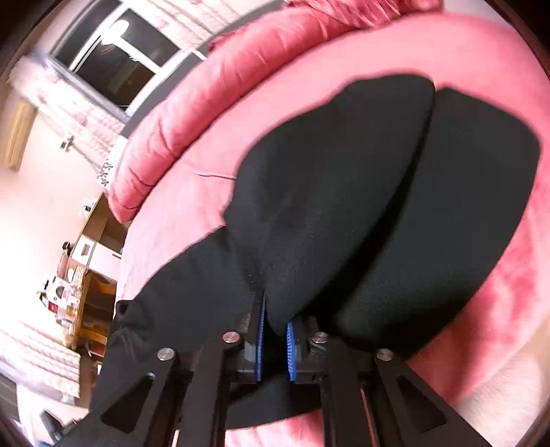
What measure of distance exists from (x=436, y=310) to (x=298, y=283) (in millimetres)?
77

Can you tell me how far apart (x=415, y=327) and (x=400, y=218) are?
0.063 metres

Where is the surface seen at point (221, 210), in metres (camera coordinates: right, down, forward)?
(-0.069, -0.039, 0.278)

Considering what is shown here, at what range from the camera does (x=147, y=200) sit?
2.257 feet

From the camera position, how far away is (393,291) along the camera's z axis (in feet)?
0.312

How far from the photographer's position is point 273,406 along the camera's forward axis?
10.8cm

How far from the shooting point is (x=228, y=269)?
7.55 inches

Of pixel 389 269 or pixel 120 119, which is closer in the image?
pixel 389 269

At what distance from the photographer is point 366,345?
0.096 metres

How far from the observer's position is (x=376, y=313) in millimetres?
97

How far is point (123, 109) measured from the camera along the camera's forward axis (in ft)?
4.437

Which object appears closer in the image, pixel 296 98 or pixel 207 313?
pixel 207 313

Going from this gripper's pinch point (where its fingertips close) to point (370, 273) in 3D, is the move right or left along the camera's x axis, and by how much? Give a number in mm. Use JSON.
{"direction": "right", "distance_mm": 53}

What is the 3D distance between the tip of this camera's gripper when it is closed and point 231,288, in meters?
0.065

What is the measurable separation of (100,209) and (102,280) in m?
0.917

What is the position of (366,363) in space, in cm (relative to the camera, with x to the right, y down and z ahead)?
(3.5, 4.7, 6.4)

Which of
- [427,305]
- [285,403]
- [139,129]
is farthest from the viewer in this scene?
[139,129]

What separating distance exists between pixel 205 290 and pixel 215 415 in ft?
0.544

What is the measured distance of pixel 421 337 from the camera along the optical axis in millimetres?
85

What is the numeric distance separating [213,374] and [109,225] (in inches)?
102.73

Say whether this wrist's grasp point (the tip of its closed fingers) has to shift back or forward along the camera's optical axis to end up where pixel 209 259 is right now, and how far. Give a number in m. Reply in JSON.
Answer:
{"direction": "forward", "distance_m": 0.081}

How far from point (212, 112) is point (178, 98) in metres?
0.137

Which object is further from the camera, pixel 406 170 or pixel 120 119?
pixel 120 119

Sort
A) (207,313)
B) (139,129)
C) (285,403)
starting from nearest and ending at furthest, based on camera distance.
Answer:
(285,403) → (207,313) → (139,129)

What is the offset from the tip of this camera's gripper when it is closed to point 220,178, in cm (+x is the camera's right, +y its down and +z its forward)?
(-8.6, -13.5, 19.7)

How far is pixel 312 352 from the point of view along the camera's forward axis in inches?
2.87

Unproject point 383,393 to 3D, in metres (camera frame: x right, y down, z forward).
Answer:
(0.036, 0.050, 0.048)
